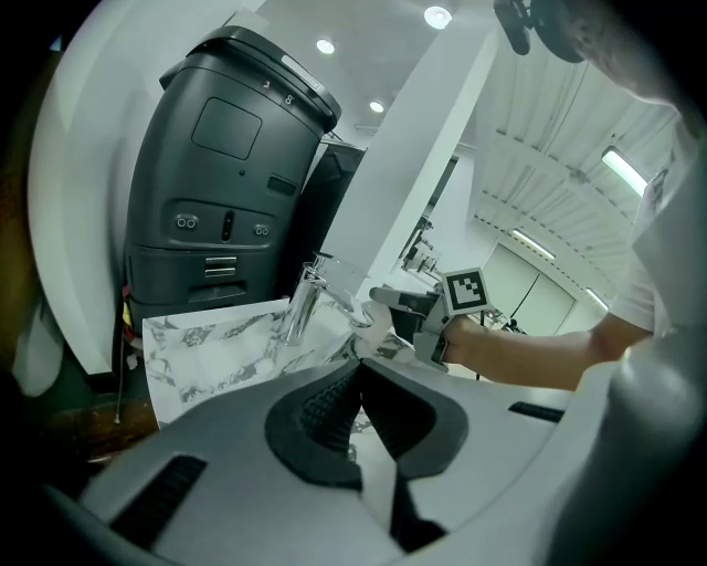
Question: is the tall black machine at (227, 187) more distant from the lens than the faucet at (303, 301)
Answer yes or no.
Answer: Yes

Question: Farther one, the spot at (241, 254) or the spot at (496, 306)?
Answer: The spot at (496, 306)

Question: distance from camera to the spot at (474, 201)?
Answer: About 323.0 cm

